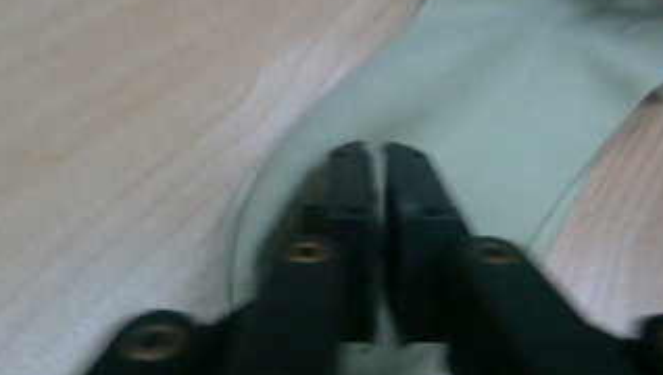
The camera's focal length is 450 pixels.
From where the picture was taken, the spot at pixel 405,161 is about 9.8 centimeters away.
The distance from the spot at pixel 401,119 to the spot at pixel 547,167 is 4.2 centimeters.
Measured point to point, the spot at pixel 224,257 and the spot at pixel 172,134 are 4.7 centimeters apart.
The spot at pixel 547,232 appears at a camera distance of 11.7 centimeters.
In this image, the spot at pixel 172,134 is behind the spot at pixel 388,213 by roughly 4.8 centimeters.
